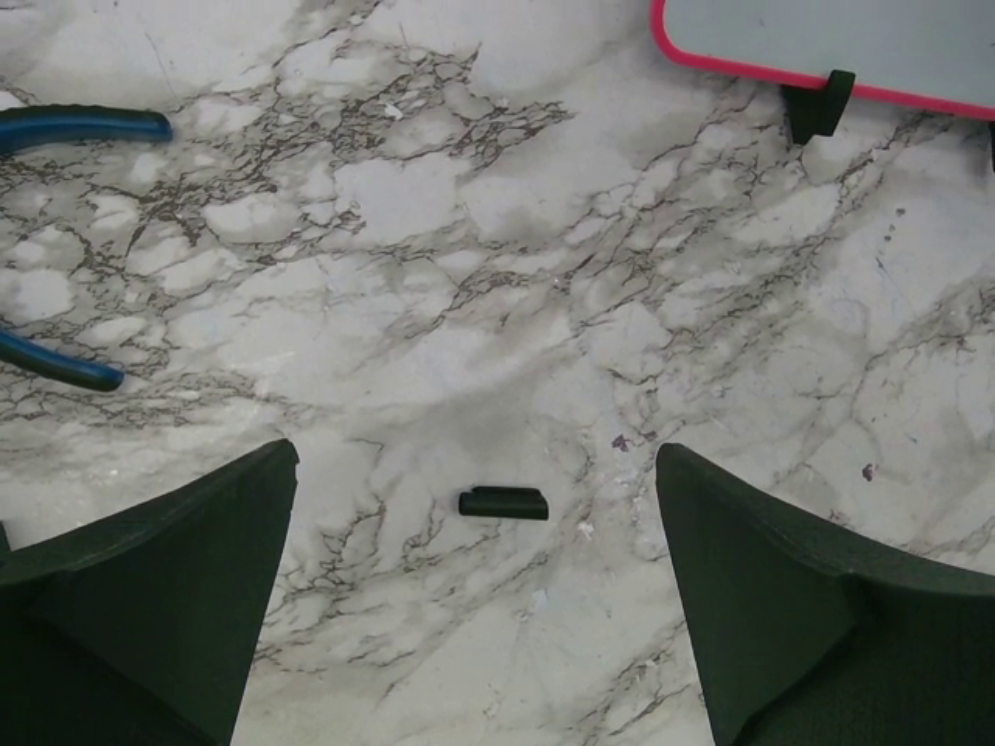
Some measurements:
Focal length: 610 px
### Asked to hand over the right-hand one of the two as seen in the picture, which would you give, the black clip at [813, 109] or the short black open-ended tube?
the black clip

### In standard image pixel coordinates, would the check x(the short black open-ended tube) > x(the black clip) pass?
no

### Suppose the whiteboard at [918, 53] gets flicked horizontally so it crosses the whole picture before leaving. Does it go right or left?
left

### In standard image coordinates, where y grows downward, which of the short black open-ended tube or the black clip has the smaller y value?
the black clip

